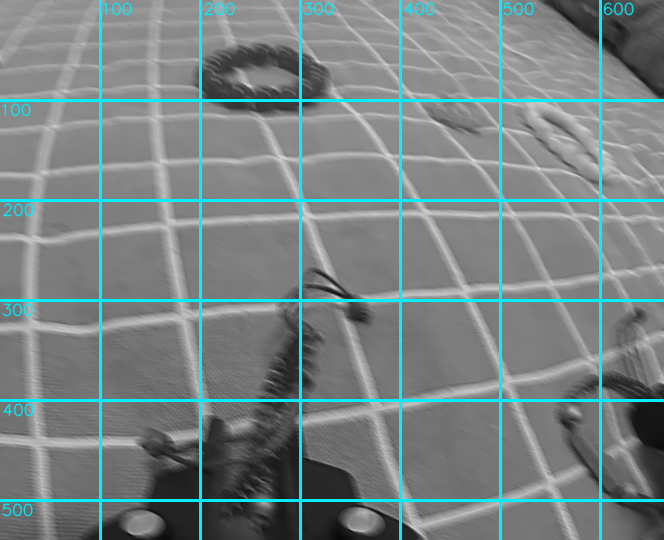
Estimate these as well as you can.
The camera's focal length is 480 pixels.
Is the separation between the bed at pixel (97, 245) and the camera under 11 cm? No
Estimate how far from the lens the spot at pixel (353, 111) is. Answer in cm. 24.3
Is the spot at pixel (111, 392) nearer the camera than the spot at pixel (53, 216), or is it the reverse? spot at pixel (111, 392)
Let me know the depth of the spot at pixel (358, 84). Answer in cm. 27.2
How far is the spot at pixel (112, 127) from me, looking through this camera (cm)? 19.3
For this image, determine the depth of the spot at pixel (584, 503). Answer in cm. 13.0
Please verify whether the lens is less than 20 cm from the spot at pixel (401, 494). Yes
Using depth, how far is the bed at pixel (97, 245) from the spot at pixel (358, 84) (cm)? 18.6
